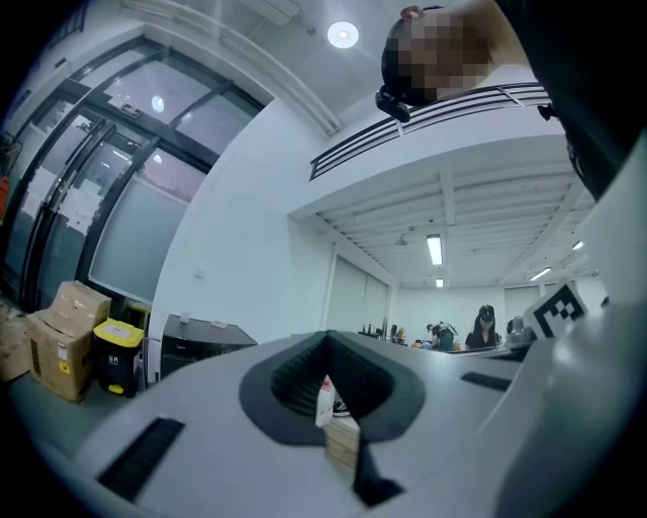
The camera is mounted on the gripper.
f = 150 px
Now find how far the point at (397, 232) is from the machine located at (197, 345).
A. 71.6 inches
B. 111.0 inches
B
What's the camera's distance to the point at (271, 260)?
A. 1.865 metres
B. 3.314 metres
A
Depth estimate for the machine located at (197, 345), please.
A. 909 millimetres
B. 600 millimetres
B
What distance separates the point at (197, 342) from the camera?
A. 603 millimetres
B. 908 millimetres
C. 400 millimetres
A
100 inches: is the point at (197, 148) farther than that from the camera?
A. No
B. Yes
A
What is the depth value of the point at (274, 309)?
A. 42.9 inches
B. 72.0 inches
B
